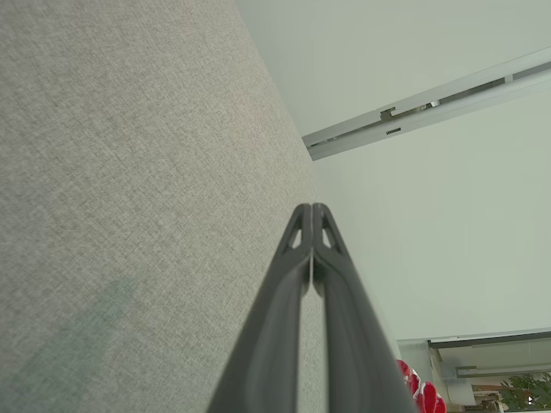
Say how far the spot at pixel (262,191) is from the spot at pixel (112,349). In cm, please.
16.2 cm
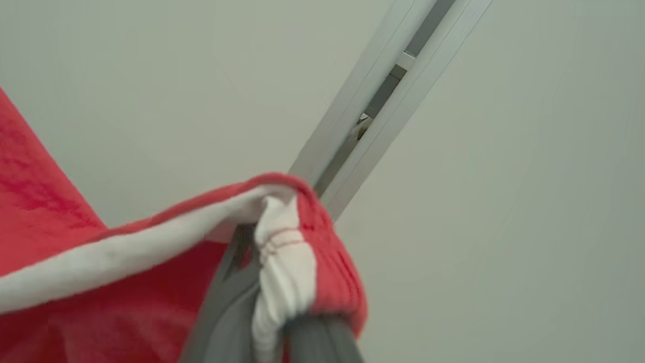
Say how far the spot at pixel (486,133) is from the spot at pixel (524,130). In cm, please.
3.5 cm
